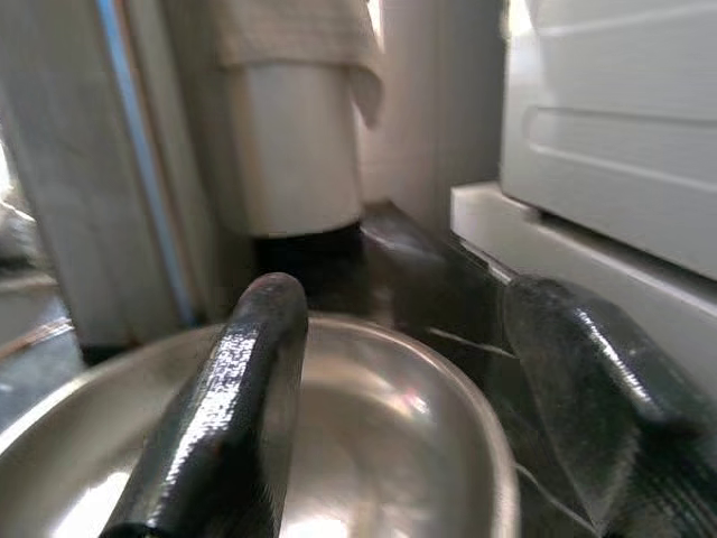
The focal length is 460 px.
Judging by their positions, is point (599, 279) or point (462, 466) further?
point (599, 279)

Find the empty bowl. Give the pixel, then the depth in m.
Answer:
(370, 450), 0.192 m

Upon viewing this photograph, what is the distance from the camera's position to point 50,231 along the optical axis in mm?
265

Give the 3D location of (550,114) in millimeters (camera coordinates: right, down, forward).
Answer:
(147, -112, 340)

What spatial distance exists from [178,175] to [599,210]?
0.273 m

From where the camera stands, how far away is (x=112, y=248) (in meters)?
0.260

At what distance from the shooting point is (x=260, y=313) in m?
0.077

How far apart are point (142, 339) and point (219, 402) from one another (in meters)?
0.253

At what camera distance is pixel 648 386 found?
6.0 centimetres

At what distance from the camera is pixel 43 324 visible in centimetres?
33.3

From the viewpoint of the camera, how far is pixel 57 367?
280 mm

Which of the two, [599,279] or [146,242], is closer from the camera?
[146,242]

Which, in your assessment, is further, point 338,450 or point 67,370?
point 67,370

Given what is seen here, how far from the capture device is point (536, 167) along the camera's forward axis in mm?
363

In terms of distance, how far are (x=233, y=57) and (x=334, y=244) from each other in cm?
18.4

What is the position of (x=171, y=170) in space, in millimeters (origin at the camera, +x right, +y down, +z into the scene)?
(-105, -51, 251)

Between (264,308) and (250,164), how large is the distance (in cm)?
30.8

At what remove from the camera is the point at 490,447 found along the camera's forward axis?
0.152 meters
